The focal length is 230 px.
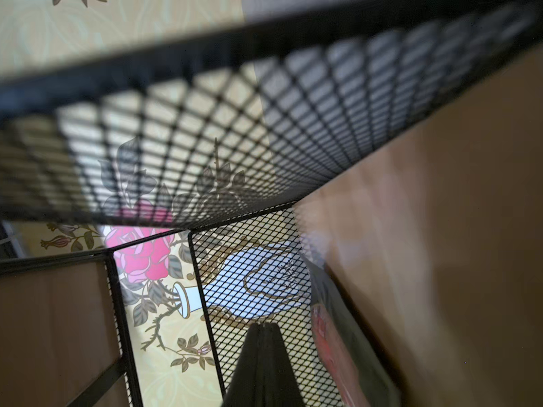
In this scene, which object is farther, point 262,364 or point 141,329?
point 141,329

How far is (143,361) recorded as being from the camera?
395 mm

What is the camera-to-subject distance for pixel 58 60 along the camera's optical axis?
28.9cm

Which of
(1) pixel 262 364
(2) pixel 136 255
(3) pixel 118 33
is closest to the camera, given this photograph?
(1) pixel 262 364

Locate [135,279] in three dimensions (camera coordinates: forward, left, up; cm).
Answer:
(36.6, 22.6, -11.7)

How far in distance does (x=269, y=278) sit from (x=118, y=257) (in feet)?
0.822

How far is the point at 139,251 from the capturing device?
35.9cm

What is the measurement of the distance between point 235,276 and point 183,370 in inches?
7.68

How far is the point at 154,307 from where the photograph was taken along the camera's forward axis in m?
0.380

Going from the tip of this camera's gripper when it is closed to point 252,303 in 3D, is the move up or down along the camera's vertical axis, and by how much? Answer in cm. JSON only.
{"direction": "down", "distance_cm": 11.5}

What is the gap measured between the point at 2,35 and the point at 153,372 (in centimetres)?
52.1

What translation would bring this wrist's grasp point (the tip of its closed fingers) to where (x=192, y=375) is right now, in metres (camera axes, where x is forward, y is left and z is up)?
(0.320, 0.142, -0.247)

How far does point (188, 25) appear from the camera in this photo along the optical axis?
310mm

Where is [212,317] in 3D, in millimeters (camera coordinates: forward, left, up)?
(399, 105, -189)

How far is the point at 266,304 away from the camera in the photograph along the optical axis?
0.410 metres

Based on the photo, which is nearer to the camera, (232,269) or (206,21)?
(206,21)

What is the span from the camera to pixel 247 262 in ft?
1.285

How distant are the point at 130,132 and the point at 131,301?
396 mm

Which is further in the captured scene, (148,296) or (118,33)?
(148,296)

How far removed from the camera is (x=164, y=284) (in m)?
0.375

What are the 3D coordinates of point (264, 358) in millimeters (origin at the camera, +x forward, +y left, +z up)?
(73, 2, -46)

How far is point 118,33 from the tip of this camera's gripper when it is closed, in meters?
0.390

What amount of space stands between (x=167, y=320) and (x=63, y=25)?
42.9 cm

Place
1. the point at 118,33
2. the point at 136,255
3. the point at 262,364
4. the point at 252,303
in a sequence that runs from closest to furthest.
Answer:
the point at 262,364
the point at 118,33
the point at 136,255
the point at 252,303

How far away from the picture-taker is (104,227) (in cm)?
34.5

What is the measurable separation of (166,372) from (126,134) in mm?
476

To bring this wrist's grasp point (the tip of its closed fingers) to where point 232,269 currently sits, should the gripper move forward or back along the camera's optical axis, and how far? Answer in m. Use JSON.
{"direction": "forward", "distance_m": 0.295}
